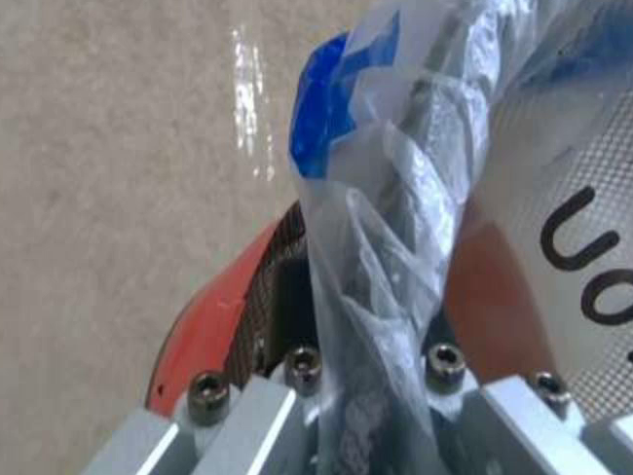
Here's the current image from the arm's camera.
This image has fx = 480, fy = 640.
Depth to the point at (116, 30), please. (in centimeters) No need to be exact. ~48 cm
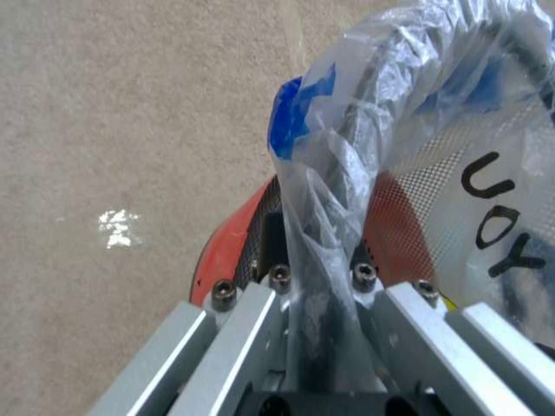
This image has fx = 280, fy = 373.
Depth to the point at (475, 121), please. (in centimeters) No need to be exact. ~15 cm
